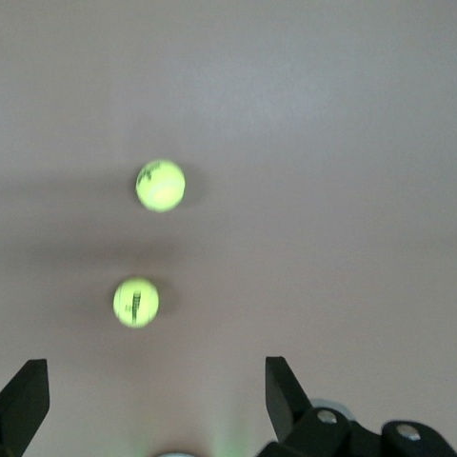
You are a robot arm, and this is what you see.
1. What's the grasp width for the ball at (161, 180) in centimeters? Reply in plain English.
6.6 centimetres wide.
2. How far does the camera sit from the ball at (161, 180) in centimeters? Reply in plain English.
I'd estimate 49.6 centimetres.
